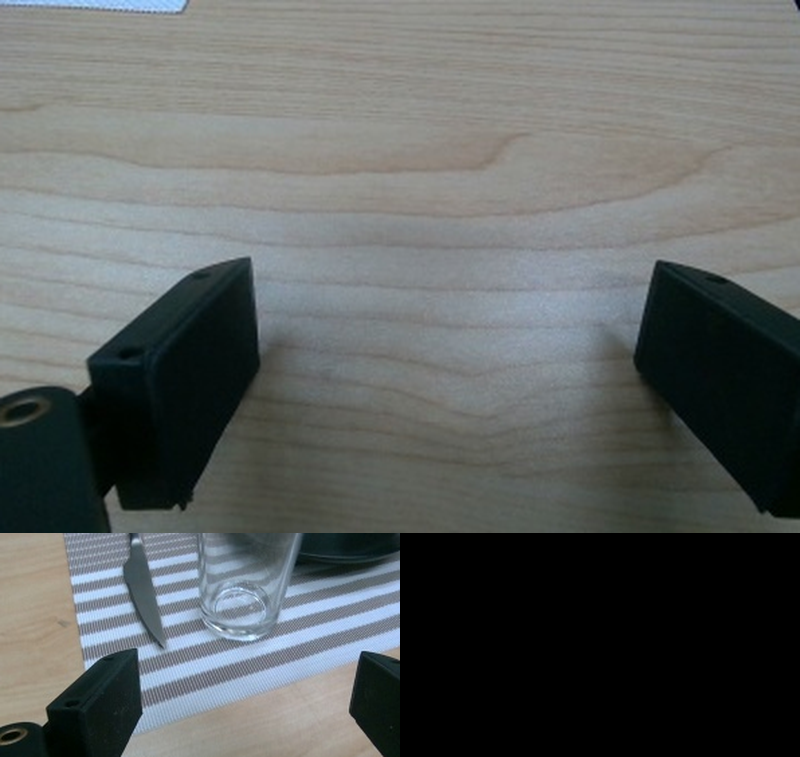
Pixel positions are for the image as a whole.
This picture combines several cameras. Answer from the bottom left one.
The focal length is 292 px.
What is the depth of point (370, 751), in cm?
16.1
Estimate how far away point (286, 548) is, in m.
0.15
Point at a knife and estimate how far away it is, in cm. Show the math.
Position in the image: (140, 579)
Edges: (123, 577), (149, 570)
Span in pixels = √((149 - 123)² + (577 - 570)²) = 27 px
Physical span ≈ 2.1 cm
Distance = focal length × physical span / span in pixels = 292 × 2.1 / 27 = 22.7 cm
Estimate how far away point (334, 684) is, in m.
0.19
